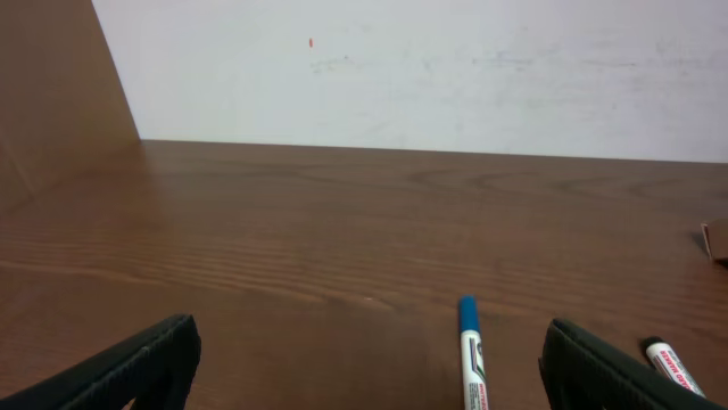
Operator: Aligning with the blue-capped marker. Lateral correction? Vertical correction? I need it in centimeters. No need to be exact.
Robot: Right 8 cm, then down 14 cm
